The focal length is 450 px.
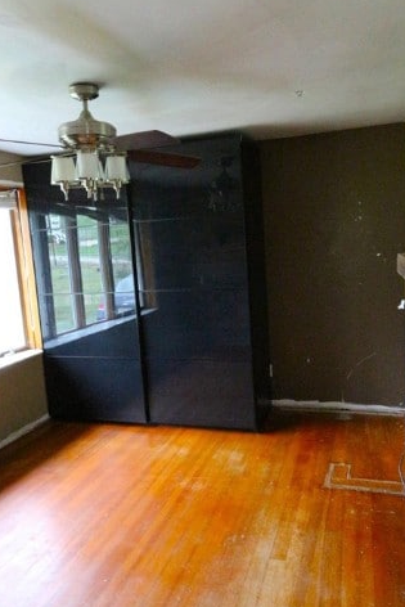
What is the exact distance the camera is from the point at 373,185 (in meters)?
3.60

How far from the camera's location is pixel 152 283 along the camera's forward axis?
376 centimetres

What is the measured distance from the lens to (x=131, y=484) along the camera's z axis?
3057 mm

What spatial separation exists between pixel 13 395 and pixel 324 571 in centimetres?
286

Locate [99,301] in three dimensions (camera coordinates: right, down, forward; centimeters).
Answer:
(-88, -2, 395)

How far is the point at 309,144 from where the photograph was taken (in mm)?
3734

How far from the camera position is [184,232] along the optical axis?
11.8 ft

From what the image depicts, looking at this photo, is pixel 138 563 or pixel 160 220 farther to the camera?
pixel 160 220

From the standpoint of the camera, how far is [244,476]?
3023mm

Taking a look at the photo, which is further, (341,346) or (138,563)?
(341,346)

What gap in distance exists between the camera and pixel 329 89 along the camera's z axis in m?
2.49

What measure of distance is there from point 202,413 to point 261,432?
52 cm

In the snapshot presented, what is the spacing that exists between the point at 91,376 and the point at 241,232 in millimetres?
1859

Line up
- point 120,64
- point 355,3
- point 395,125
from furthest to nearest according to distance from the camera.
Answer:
1. point 395,125
2. point 120,64
3. point 355,3

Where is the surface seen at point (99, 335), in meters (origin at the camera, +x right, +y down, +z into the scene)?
(-0.89, 0.27, 3.99)

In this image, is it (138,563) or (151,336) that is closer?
(138,563)

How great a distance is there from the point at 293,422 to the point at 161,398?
1154 mm

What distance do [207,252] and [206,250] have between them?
2cm

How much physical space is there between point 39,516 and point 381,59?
3147 millimetres

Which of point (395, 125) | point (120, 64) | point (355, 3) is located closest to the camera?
point (355, 3)

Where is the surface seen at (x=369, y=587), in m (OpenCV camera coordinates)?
(0.76, 1.28, 2.00)

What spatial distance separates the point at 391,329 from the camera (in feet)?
12.2

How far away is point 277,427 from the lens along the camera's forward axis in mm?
3747
